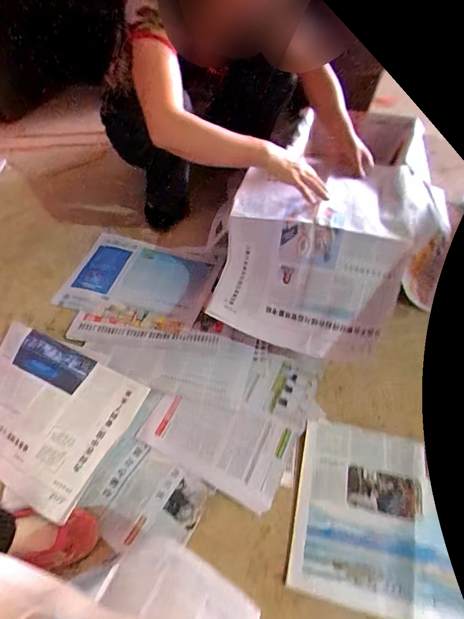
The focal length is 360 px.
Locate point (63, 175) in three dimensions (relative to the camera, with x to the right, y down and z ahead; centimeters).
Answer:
(-57.3, -45.7, 121.7)

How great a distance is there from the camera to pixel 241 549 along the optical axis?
59.6cm

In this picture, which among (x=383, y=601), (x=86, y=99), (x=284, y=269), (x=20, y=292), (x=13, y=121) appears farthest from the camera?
(x=13, y=121)

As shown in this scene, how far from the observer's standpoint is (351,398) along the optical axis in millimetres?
746

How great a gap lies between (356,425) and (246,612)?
0.389 m

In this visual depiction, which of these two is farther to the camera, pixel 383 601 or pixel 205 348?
pixel 205 348

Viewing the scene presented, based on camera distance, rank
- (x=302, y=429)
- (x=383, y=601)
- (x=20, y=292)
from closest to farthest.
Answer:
(x=383, y=601)
(x=302, y=429)
(x=20, y=292)

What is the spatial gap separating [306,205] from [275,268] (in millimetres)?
149

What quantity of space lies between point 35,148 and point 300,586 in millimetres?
1561

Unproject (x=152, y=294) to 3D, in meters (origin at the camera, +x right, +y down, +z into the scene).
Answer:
(-0.203, -0.038, 0.914)

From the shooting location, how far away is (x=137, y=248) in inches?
40.72

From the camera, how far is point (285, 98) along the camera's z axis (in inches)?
40.67

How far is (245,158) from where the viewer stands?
2.392 ft

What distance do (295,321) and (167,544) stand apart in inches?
18.32

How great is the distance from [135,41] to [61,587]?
3.067 feet

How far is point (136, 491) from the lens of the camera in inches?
25.26

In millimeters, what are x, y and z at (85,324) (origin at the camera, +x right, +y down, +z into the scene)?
(-358, 36, 870)

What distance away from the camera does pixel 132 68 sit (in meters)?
0.836

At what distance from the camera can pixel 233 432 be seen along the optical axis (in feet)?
2.275

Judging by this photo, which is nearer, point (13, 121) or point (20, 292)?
point (20, 292)

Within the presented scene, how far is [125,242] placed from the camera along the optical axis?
103.7 cm

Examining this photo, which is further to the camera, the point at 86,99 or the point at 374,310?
the point at 86,99

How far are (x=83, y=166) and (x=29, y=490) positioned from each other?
982 mm
